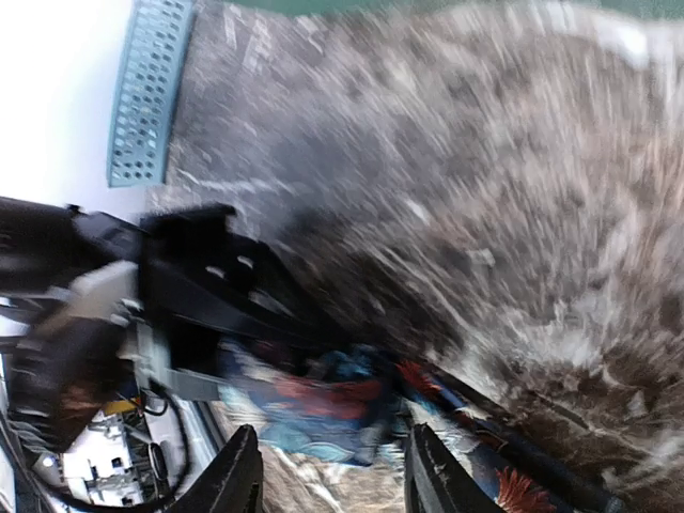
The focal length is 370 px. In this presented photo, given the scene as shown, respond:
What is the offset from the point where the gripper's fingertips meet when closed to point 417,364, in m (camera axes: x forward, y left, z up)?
(0.033, -0.031, 0.013)

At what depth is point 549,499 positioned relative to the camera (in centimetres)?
7.9

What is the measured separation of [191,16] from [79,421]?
491mm

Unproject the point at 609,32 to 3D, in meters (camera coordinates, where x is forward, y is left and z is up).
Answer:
(0.065, -0.074, 0.060)

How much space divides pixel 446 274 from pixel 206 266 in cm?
10.7

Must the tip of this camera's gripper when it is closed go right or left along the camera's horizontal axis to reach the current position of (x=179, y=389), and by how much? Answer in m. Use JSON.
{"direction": "left", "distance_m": 0.074}

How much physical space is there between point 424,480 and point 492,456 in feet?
0.123

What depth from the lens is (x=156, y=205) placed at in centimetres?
52.1

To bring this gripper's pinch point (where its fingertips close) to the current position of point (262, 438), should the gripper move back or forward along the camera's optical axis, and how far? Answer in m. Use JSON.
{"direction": "forward", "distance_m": 0.028}

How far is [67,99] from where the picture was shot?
19.65 inches

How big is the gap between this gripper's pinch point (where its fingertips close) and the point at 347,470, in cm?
8.5

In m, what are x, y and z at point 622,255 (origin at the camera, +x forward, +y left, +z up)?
(0.071, -0.072, 0.000)

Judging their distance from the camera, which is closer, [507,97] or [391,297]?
[507,97]

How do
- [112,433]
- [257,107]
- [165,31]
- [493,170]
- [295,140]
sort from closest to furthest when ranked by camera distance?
[493,170] → [295,140] → [257,107] → [165,31] → [112,433]

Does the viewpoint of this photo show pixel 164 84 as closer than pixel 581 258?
No

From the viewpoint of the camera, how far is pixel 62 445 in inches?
3.59

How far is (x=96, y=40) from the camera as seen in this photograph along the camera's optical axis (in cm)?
48.1

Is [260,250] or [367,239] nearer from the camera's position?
[367,239]

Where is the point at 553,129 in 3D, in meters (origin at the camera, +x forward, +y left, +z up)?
(0.084, -0.061, 0.035)

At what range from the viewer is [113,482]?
8.411ft

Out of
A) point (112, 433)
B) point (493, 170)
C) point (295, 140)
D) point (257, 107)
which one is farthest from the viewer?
point (112, 433)

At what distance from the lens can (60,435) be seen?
0.091 m

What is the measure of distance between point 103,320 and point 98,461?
387.2 centimetres

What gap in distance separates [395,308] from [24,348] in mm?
138

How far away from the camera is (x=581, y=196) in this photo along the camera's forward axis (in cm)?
7.9

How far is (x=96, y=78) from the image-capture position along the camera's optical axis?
1.687 feet

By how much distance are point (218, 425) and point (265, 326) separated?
0.796ft
